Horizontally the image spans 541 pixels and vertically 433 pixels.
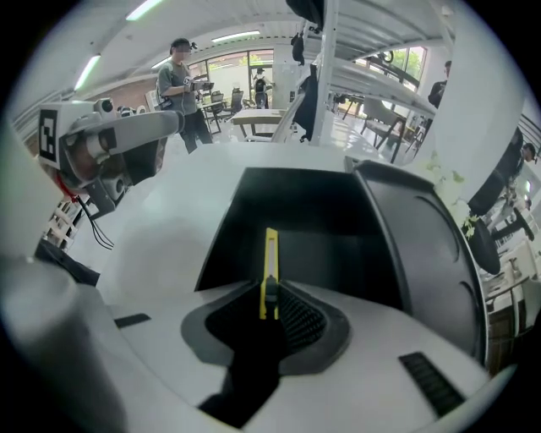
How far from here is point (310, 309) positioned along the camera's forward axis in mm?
63

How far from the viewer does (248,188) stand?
146 mm

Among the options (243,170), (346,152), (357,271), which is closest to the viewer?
(357,271)

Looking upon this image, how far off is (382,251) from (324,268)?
0.219 ft

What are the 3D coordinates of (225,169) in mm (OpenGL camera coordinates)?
(-99, 100, -246)

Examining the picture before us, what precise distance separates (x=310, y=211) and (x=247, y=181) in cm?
8.8

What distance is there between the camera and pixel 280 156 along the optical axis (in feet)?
0.900

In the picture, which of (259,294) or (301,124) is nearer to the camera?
(259,294)

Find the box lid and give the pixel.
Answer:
(423, 254)

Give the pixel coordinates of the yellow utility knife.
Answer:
(269, 270)

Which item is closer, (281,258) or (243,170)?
(281,258)

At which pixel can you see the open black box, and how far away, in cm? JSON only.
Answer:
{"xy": [313, 212], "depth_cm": 16.1}

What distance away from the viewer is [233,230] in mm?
116

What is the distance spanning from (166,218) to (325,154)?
14.25 inches

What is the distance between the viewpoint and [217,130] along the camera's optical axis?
8.437ft

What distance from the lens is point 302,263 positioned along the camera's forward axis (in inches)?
5.29

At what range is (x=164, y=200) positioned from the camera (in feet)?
0.638

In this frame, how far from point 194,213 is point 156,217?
7.8 centimetres

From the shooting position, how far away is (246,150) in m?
0.302

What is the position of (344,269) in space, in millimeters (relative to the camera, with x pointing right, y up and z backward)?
(80, -58, -126)
